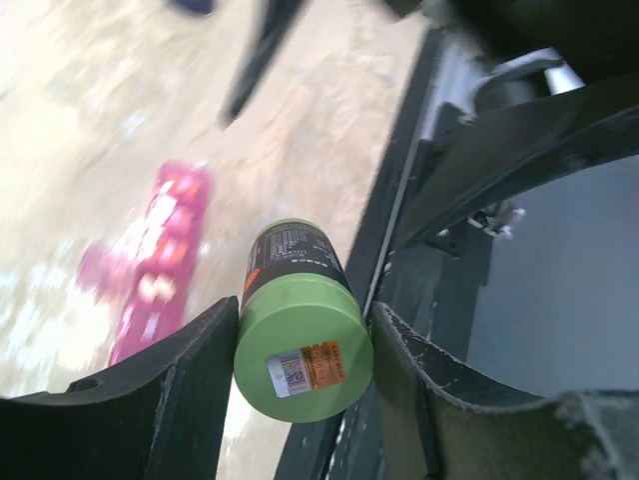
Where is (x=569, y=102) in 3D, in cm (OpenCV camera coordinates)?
(8.3, -4.8, 13.2)

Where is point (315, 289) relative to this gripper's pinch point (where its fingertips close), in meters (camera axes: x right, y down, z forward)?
(0.004, -0.009, -0.014)

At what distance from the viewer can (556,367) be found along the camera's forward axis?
0.438m

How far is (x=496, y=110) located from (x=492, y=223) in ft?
1.049

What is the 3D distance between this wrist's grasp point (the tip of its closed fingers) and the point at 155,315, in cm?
17.3

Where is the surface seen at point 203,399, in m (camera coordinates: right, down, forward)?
(-0.032, 0.041, 0.101)

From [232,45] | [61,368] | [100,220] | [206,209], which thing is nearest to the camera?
[61,368]

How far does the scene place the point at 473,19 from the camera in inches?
6.17

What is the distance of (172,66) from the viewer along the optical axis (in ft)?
1.192

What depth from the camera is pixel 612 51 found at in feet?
0.392

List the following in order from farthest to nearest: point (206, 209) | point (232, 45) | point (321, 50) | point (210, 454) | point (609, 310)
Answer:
point (609, 310), point (321, 50), point (232, 45), point (206, 209), point (210, 454)

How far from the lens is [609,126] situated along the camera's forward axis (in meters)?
0.120

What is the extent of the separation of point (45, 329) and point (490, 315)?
1.327ft

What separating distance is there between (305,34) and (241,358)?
42.0cm

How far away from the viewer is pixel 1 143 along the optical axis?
0.288m

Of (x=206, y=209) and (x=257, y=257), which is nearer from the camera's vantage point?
(x=257, y=257)

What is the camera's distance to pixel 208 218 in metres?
0.335

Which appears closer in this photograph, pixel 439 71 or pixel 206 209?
pixel 206 209

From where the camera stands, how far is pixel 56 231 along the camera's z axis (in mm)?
285

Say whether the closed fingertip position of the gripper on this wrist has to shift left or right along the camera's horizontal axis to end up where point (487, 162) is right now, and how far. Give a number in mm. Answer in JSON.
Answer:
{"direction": "right", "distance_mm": 72}

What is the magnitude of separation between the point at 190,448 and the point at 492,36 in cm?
18.0

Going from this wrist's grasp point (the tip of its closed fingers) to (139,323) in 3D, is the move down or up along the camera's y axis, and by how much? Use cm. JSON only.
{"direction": "down", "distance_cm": 3.2}

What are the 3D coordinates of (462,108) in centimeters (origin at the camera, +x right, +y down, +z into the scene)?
(17.9, -17.6, 50.6)

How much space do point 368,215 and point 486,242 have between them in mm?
152

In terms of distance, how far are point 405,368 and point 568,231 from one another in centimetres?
53.4

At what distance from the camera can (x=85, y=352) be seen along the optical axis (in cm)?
27.1
